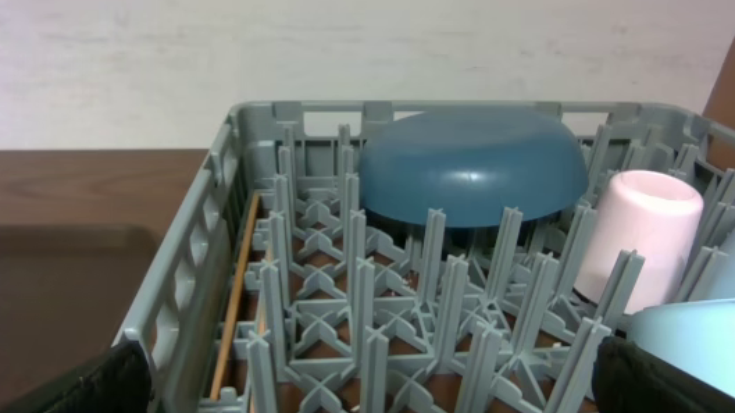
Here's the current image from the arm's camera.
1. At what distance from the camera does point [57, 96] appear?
About 55.2 centimetres
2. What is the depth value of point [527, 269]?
About 36.6 centimetres
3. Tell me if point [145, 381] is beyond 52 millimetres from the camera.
Yes
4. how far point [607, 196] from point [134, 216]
About 42.3 centimetres
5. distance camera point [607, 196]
About 31.5 centimetres
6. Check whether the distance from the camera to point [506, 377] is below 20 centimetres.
No
